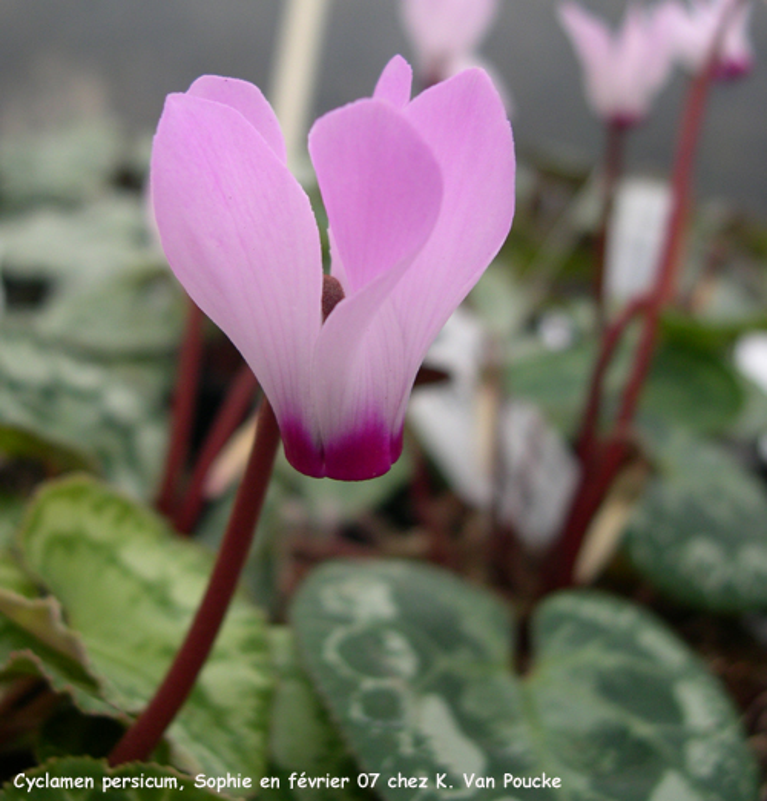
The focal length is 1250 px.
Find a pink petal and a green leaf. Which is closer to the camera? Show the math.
Pink petal: pixel (425, 286), depth ≈ 10.3 cm
Green leaf: pixel (149, 620), depth ≈ 14.6 cm
Comparison: 10.3 < 14.6
Answer: pink petal
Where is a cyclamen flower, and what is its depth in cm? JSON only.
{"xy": [378, 238], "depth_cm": 9.8}
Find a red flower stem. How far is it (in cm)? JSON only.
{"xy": [210, 602], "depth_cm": 11.3}
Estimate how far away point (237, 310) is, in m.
0.101
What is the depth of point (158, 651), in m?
0.141
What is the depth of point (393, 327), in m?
0.103
